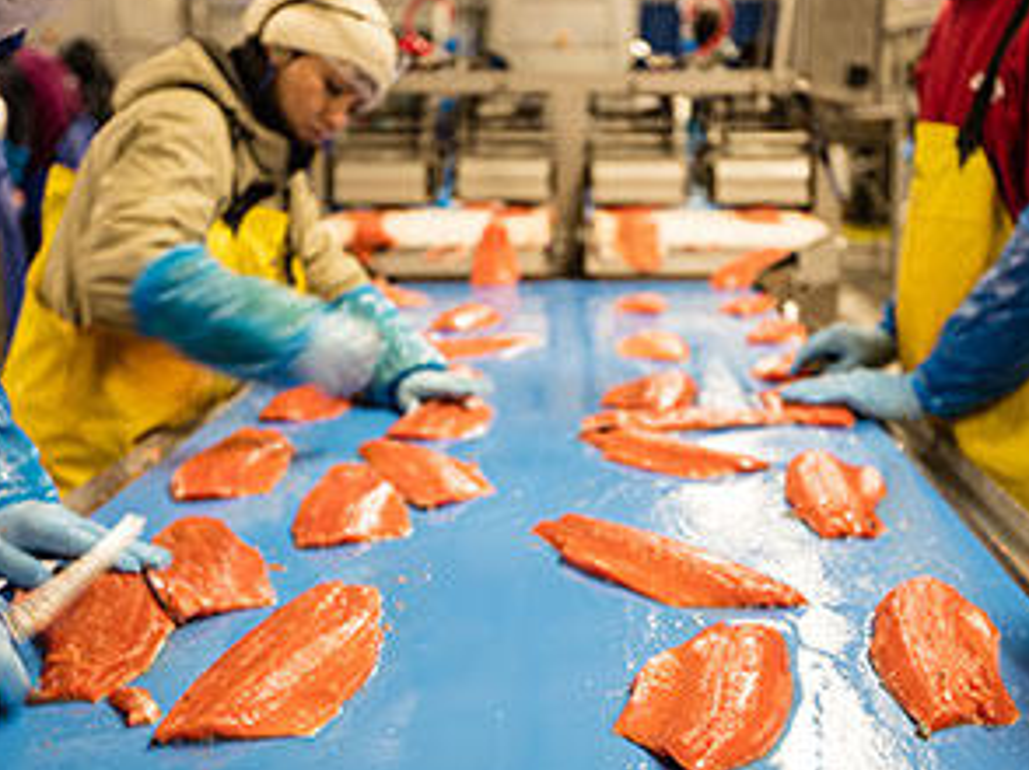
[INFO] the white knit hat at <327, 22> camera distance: 1.82 m
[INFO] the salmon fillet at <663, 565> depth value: 1.24 m
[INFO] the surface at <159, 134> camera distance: 1.71 m
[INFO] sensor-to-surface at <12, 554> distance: 1.22 m
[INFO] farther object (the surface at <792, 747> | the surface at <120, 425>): the surface at <120, 425>
